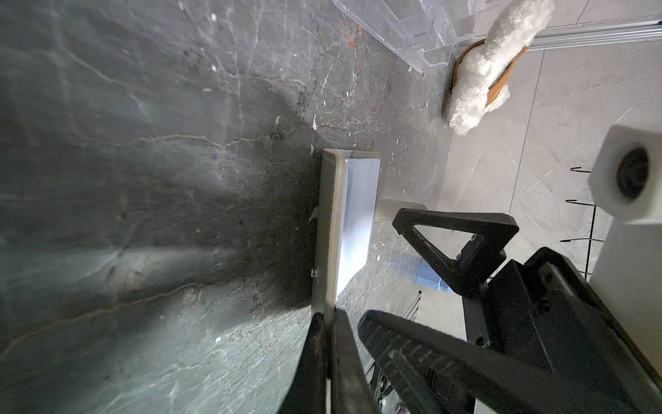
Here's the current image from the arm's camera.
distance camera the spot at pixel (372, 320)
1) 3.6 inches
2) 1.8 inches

1)

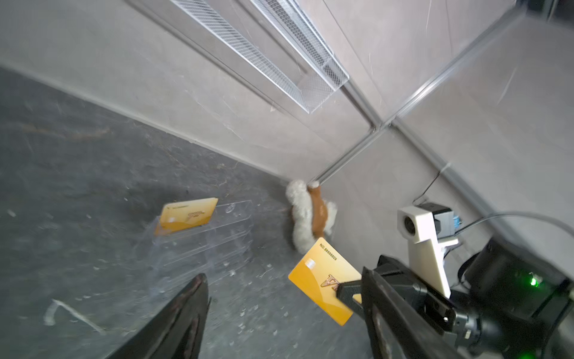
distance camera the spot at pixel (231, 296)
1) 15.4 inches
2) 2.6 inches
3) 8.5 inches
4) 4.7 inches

1)

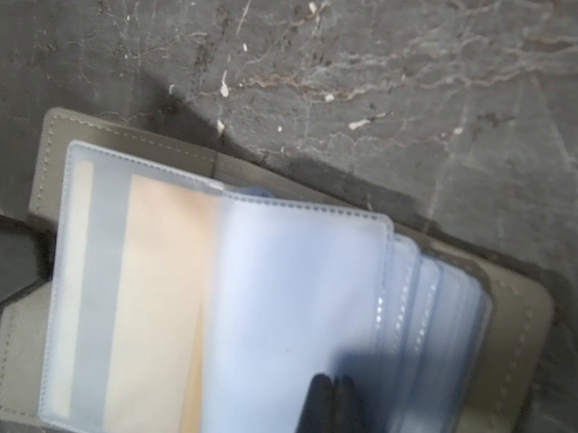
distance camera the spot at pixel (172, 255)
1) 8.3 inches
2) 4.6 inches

2)

